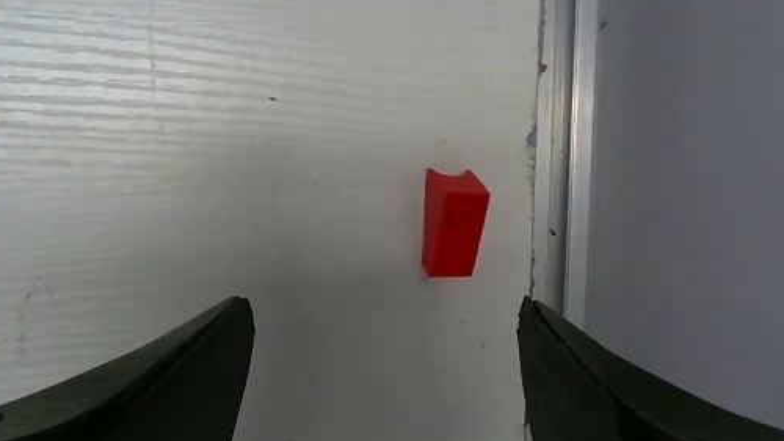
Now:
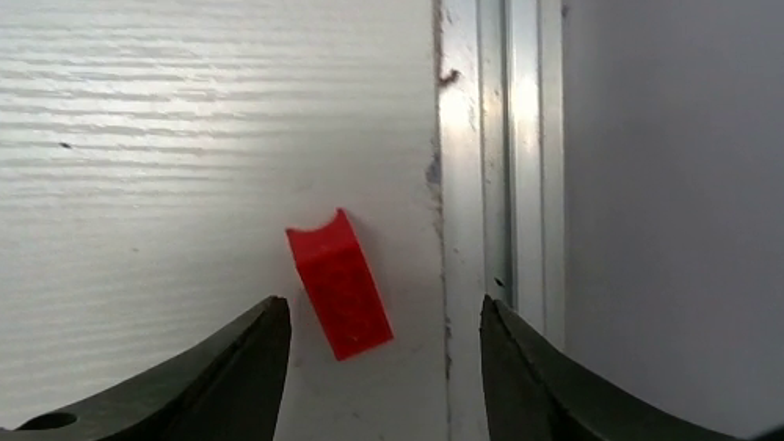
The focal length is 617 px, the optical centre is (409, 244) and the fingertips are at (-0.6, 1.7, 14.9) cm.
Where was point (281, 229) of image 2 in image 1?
[423, 168]
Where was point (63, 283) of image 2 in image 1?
[260, 205]
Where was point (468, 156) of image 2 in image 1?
[546, 131]
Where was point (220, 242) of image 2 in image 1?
[377, 179]
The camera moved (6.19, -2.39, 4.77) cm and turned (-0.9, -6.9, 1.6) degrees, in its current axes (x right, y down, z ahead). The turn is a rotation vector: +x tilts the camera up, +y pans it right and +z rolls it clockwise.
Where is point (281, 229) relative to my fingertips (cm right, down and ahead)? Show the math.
In image 1: (423, 168)
Lens distortion: small
Corrected for the turn = (423, 168) rotated by (0.9, 6.9, -1.6) degrees = (496, 156)
Shift in x = 496 - 281 = 215 px
Pixels from centre = 496 - 409 = 87 px
Depth = (focal length × move right - pixels from centre × move ahead) / shift = (617 × 6.19 - 87 × 4.77) / 215 = (3819.23 - 414.99) / 215 = 3404.24 / 215 = 15.8 cm
Right of the camera = (x - centre x) × depth / focal length = (281 - 409) × 15.8 / 617 = -3.3 cm
Down from the camera = (y - centre y) × depth / focal length = (229 - 244) × 15.8 / 617 = -0.4 cm
Offset = (right, down, depth) - fingertips = (-3.3, -0.4, 15.8) - (-0.6, 1.7, 14.9) = (-2.7, -2.1, 0.9) cm
If I closed now, would that point be between the fingertips? no
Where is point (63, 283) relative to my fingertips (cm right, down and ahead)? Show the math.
In image 1: (260, 205)
Lens distortion: small
Corrected for the turn = (260, 205) rotated by (0.9, 6.9, -1.6) degrees = (336, 199)
Shift in x = 336 - 63 = 273 px
Pixels from centre = 336 - 409 = -73 px
Depth = (focal length × move right - pixels from centre × move ahead) / shift = (617 × 6.19 - (-73) × 4.77) / 273 = (3819.23 - (-348.21)) / 273 = 4167.44 / 273 = 15.3 cm
Right of the camera = (x - centre x) × depth / focal length = (63 - 409) × 15.3 / 617 = -8.6 cm
Down from the camera = (y - centre y) × depth / focal length = (283 - 244) × 15.3 / 617 = 1.0 cm
Offset = (right, down, depth) - fingertips = (-8.6, 1.0, 15.3) - (-0.6, 1.7, 14.9) = (-8.0, -0.7, 0.4) cm
If I closed now, would that point be between the fingertips? no
